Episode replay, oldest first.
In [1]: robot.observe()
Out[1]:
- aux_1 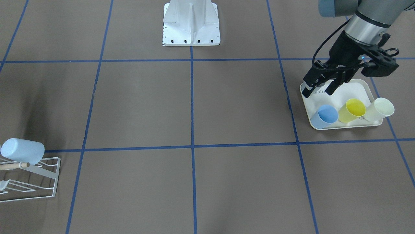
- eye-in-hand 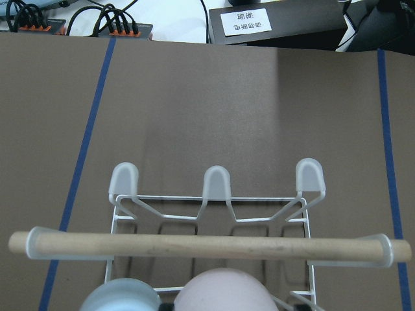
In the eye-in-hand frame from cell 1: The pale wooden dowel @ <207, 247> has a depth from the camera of nineteen centimetres.
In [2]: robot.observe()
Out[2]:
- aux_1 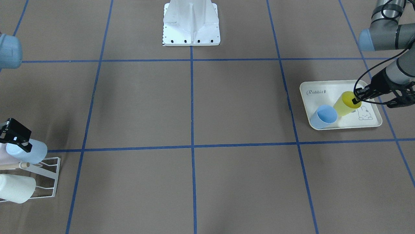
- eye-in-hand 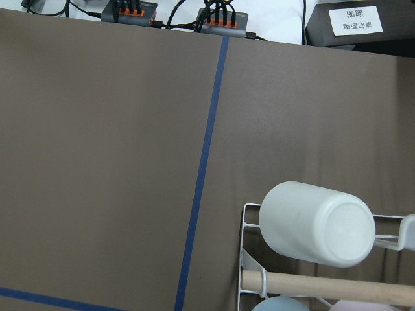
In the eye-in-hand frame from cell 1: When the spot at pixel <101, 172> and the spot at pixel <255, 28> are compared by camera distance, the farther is the spot at pixel <255, 28>.
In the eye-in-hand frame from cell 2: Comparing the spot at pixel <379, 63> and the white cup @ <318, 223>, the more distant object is the spot at pixel <379, 63>.
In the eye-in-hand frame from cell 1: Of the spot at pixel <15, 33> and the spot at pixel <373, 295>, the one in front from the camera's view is the spot at pixel <373, 295>.
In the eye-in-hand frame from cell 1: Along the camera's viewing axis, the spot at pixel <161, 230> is thirty-six centimetres out.
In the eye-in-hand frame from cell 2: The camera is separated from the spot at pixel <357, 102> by forty-two centimetres.
